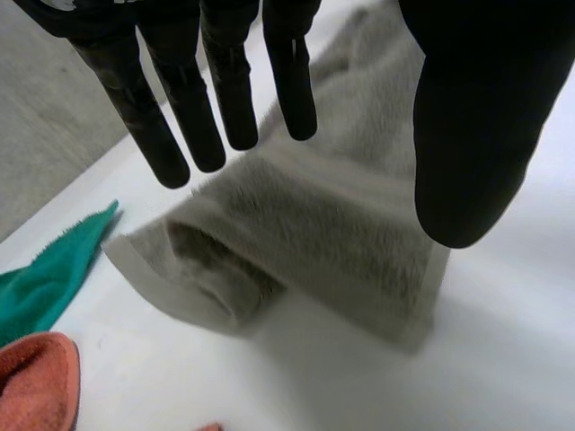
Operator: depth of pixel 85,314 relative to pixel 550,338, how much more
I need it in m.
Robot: 0.140 m.
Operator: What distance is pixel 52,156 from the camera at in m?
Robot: Roughly 0.643 m from the viewpoint.
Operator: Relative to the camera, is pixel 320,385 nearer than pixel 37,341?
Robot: yes
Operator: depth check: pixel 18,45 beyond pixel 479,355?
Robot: yes
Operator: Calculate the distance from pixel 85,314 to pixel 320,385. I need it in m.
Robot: Around 0.216 m, point to point.
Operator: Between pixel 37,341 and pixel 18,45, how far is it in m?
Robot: About 0.575 m apart.
